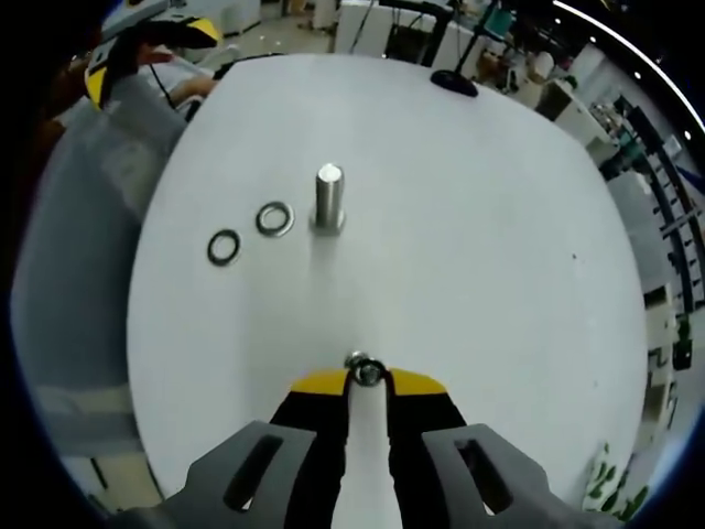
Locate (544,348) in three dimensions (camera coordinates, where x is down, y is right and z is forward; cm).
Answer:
(9.4, 21.5, 20.0)

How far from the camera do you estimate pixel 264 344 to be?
0.162 metres

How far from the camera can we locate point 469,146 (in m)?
0.283

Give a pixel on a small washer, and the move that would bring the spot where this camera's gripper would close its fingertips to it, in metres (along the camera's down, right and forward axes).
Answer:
[366,371], offset (-0.005, -0.002, -0.005)

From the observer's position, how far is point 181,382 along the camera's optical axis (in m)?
0.136

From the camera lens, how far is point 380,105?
0.922 feet

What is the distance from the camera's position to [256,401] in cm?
14.6

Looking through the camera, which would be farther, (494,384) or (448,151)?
(448,151)

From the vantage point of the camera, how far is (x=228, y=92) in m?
0.258

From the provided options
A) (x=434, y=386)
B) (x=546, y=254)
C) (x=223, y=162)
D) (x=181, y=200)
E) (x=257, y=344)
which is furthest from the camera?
(x=546, y=254)

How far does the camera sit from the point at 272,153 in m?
0.222

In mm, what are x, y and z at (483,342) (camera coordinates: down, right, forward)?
(69, 114, 191)

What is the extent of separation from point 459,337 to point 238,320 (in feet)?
0.618

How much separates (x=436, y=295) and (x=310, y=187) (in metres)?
0.156

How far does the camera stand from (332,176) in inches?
5.58

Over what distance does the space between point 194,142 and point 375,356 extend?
1.090 ft

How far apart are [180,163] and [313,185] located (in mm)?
186

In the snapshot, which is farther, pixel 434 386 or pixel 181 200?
pixel 181 200
